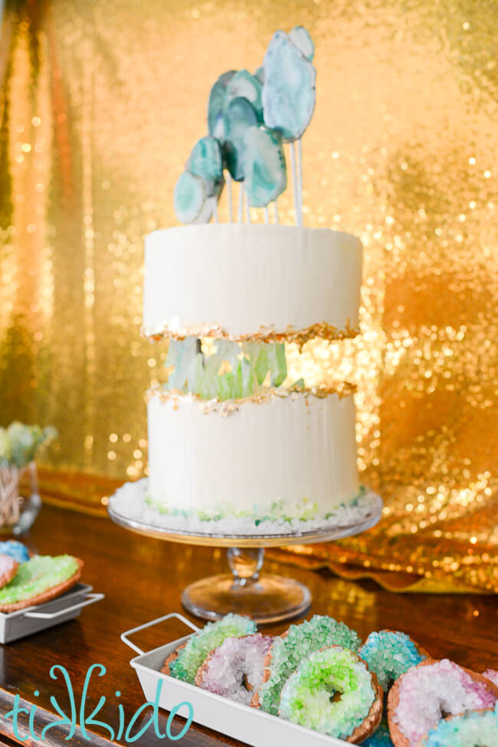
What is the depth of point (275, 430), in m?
0.820
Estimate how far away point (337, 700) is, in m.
0.542
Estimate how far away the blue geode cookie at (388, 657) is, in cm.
61.2
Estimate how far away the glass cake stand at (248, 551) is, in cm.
93.9
